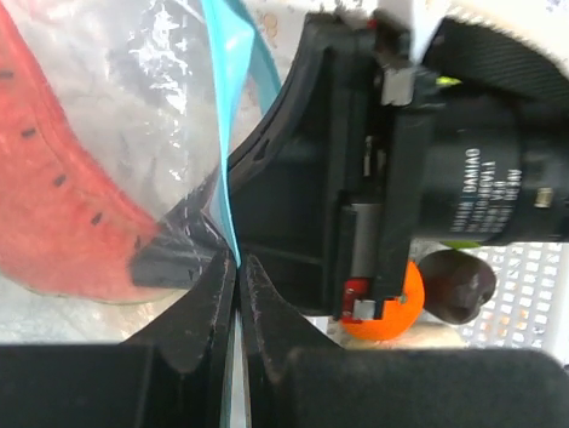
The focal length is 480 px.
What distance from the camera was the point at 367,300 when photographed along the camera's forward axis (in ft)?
0.54

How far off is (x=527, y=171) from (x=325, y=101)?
66mm

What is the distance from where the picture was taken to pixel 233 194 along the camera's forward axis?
168 millimetres

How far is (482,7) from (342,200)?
0.40m

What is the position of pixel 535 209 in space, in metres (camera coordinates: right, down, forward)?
(0.079, -0.002, 0.157)

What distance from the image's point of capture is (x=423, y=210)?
0.511ft

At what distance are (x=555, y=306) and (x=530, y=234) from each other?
0.30 m

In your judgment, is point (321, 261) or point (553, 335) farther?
point (553, 335)

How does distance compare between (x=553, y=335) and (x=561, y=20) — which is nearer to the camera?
(x=553, y=335)

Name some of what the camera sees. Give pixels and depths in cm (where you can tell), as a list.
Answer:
- zipper [224,95]
- black motor [475,186]: 15.2 cm
- bag [143,47]: 29.9 cm

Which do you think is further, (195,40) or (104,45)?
(195,40)

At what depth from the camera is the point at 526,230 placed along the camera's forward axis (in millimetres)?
163

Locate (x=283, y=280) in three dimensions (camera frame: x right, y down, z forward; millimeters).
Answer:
(-1, 25, 180)

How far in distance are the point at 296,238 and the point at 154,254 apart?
54 millimetres

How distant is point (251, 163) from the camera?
0.16 meters

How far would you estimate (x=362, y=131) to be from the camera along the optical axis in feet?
0.47

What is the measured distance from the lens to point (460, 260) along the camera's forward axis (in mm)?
415

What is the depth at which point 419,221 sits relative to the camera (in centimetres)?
15.9
